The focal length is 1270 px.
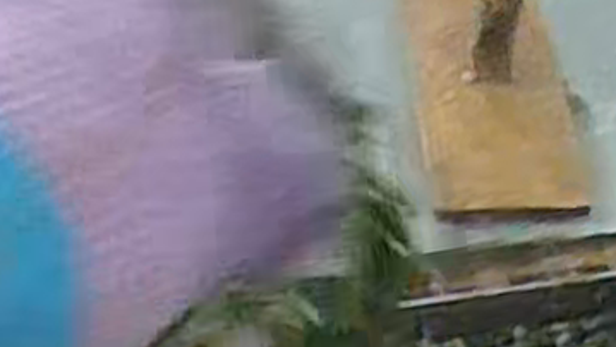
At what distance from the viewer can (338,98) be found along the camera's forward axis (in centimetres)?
28.1

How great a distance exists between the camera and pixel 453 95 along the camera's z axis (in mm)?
415

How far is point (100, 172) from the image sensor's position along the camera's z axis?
0.173 meters

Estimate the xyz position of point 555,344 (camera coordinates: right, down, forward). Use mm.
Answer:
(70, 48, 354)

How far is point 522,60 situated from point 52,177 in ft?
0.939

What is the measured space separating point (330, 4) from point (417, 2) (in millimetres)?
31

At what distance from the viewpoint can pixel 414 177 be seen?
39.3 cm

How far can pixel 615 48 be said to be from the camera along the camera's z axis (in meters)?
0.443

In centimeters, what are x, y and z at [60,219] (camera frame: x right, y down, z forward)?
(-3.2, 0.6, 17.1)

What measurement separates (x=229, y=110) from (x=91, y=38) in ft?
0.073

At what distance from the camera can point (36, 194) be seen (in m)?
0.168

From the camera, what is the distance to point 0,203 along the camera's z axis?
166mm

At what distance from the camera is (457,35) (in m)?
0.432

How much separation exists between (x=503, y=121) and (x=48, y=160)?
0.263 meters

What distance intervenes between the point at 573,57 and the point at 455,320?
12.4cm

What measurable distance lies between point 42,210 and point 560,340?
21.8cm

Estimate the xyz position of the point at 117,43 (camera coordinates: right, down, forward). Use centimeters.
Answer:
(-2.6, -1.8, 18.2)

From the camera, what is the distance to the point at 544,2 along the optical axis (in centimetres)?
45.8
